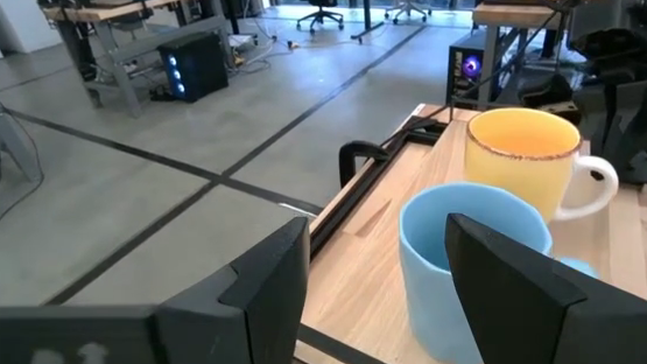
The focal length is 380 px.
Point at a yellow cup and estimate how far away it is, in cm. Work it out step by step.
Position in the image: (521, 158)
Opposite edges: (467, 124), (610, 199)
Apparent size = √((610 - 467)² + (199 - 124)²) = 161 px
Actual size ≈ 12.7 cm
Depth = focal length × actual size / apparent size = 380 × 12.7 / 161 = 30.0 cm
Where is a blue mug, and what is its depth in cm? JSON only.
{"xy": [483, 202], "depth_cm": 25.8}
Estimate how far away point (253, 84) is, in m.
3.588
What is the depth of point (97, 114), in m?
3.237
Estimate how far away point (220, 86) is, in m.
3.503
